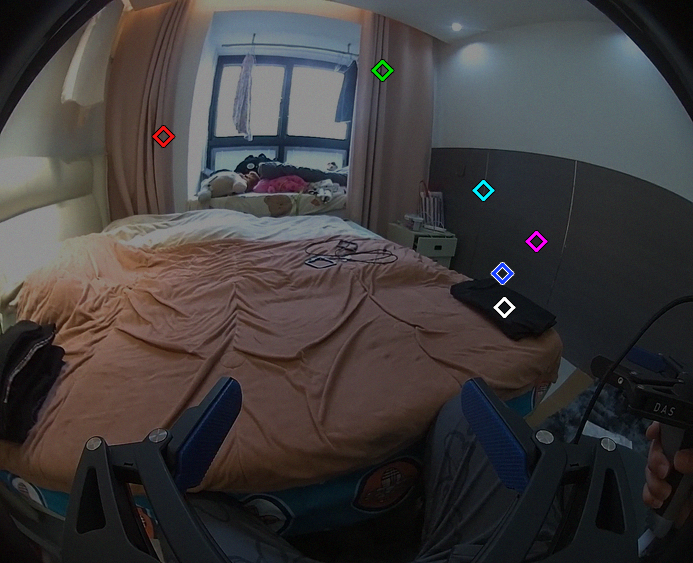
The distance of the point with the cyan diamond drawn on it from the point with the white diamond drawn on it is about 4.1 feet.
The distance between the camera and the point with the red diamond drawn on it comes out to 3.8 feet.
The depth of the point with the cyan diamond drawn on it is 5.1 feet.
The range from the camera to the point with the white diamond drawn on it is 2.2 feet.
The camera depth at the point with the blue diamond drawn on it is 5.0 feet.
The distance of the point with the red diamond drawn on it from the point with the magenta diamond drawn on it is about 7.7 feet.
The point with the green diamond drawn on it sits 4.6 feet from the camera.
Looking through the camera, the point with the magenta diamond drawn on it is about 4.1 feet away.
